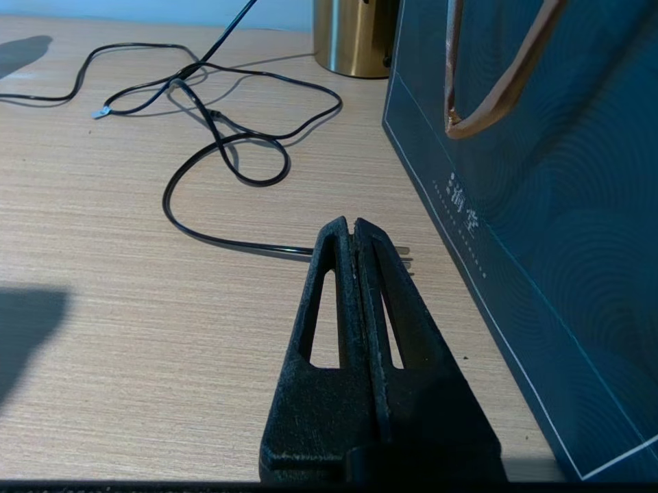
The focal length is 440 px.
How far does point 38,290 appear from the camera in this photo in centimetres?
27.7

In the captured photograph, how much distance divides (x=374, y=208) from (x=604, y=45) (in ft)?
0.66

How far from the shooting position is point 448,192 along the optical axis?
312mm

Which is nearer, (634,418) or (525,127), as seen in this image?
(634,418)

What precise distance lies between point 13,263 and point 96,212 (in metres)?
0.07

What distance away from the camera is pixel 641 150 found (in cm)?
15.8

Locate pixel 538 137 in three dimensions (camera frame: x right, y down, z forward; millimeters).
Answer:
(99, -51, 211)

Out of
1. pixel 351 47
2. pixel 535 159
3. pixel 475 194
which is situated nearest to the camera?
pixel 535 159

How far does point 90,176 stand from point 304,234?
188 millimetres

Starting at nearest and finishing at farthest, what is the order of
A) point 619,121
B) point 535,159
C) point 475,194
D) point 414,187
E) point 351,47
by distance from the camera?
point 619,121 < point 535,159 < point 475,194 < point 414,187 < point 351,47

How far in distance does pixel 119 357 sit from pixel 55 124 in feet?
0.91

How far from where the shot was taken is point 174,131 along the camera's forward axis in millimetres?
409

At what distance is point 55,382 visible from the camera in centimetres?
23.5

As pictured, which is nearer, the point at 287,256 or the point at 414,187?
the point at 287,256

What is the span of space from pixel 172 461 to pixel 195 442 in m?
0.01

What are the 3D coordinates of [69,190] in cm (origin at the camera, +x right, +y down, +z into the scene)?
(-20.7, -4.5, 34.5)

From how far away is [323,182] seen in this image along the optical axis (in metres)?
0.37

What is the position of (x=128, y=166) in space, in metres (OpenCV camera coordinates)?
(-0.171, -0.068, 0.369)

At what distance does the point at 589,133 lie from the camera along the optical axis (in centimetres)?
18.0

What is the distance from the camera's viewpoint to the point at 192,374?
244mm

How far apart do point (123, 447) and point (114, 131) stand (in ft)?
0.97

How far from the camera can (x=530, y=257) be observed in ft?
0.76

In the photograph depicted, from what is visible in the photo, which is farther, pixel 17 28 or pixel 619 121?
pixel 17 28
